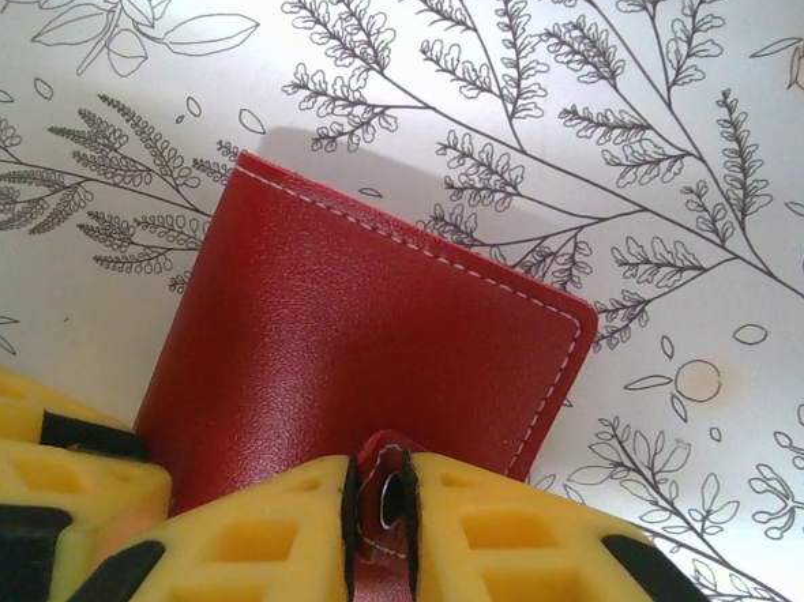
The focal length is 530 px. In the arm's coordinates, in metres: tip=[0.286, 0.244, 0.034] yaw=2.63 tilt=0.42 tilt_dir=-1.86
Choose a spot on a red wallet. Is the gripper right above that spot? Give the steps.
Red wallet: at (334, 324)
Spot straight below the gripper: (380, 478)
Offset right in the image ≈ -0.008 m
Offset up in the image ≈ 0.026 m
Image right, in the arm's axes = (cos(yaw), sin(yaw)) = (cos(2.63), sin(2.63)) = (-0.872, 0.490)
Image up, in the arm's axes = (-sin(yaw), cos(yaw)) = (-0.490, -0.872)
Move = offset right * image right + offset up * image up = -0.008 * (-0.872, 0.490) + 0.026 * (-0.490, -0.872) = (-0.006, -0.027) m
Goal = tip + move = (0.286, 0.244) + (-0.006, -0.027) = (0.280, 0.217) m
Distance to move = sqrt((-0.006)^2 + (-0.027)^2) = 0.028 m
Lined up (within 0.02 m)? 0.028 >= 0.02, so no
